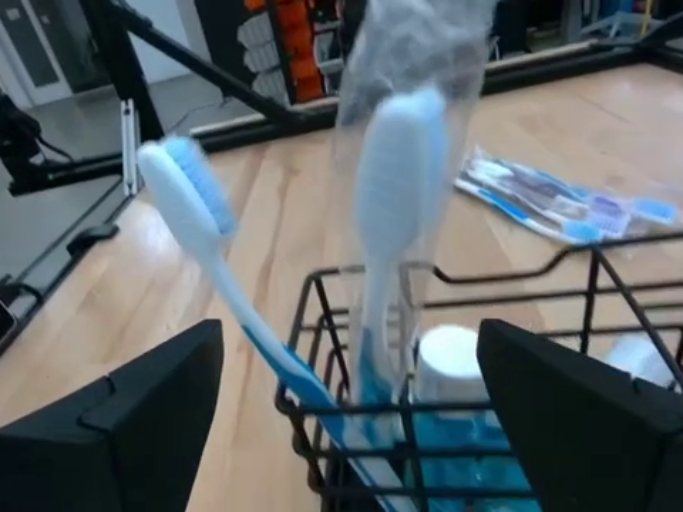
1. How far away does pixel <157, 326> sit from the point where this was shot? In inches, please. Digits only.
14.0
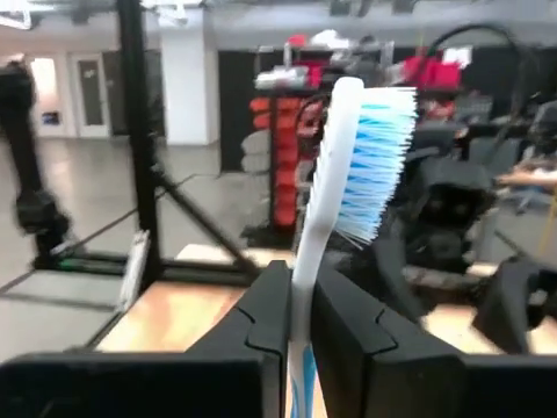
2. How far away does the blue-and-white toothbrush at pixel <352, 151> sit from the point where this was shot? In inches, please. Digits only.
3.2
